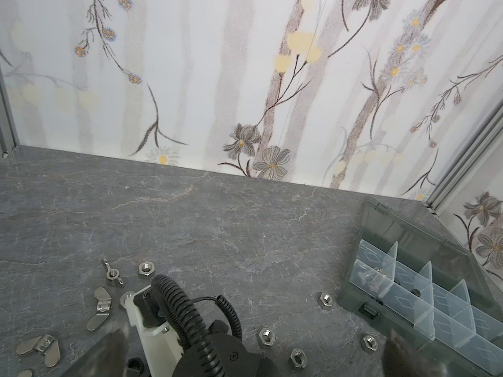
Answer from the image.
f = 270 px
Panning which way, right or left, would carry the shiny silver nut at (x=368, y=341) out of view before it ever reaches the centre?

left

If the arm reached for the image centre instead of the shiny silver nut at (x=368, y=341), which way would it be off from the shiny silver nut at (x=368, y=341), left or right?

left

